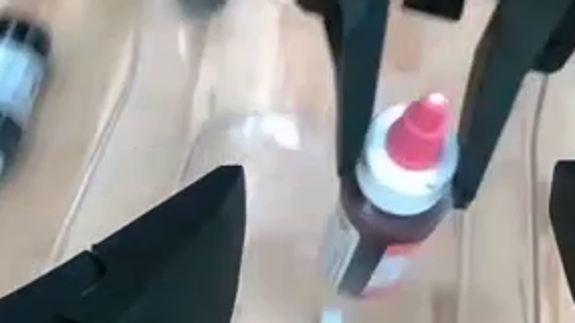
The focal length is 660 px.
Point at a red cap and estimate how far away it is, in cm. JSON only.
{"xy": [416, 136], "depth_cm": 16.1}
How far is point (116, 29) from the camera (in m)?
0.390
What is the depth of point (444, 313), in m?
0.301
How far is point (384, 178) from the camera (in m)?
0.168
